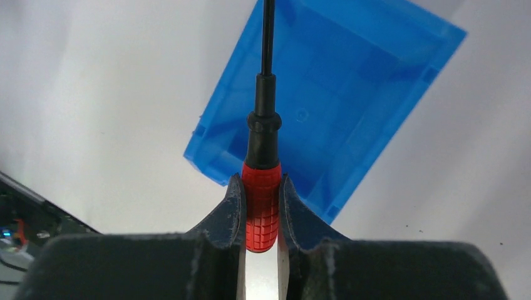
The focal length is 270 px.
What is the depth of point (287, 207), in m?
0.096
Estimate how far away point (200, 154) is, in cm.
27.3
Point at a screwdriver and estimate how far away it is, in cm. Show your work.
Location: (262, 171)
Opposite edges: (248, 126), (280, 126)
Apparent size = 280 - 248 = 32 px
Actual size: about 1.4 cm
Depth = focal length * actual size / apparent size = 270 * 1.4 / 32 = 11.8 cm
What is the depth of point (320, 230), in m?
0.080
